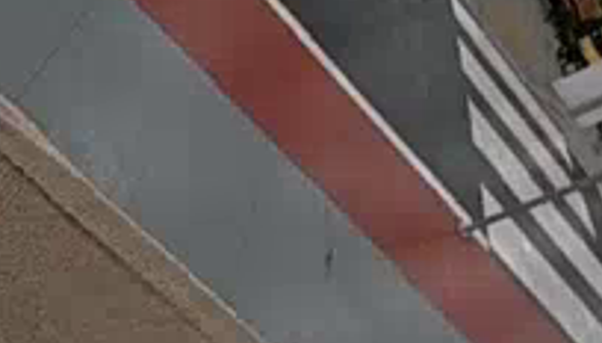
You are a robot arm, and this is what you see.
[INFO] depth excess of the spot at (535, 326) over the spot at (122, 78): 1.98 m
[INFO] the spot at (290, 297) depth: 2.19 m
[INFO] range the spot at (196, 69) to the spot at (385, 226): 1.17 m
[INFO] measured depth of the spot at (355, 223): 2.78 m
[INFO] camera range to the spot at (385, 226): 2.97 m
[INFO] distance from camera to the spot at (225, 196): 2.13 m
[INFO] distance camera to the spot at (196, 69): 2.30 m
